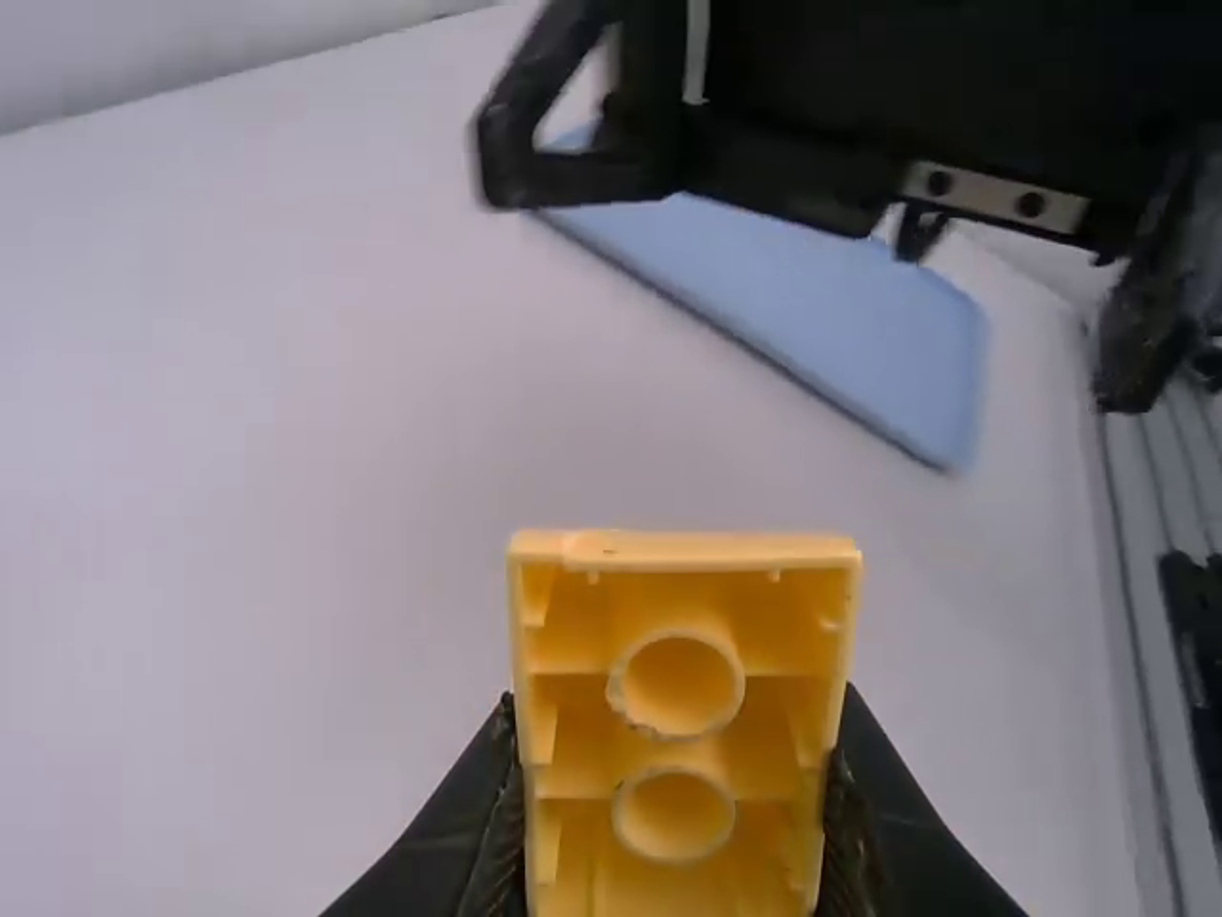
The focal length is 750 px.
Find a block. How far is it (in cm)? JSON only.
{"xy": [682, 734], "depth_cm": 7.2}
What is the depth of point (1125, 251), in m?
0.157
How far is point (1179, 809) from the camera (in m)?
0.376
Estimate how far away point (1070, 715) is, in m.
0.410
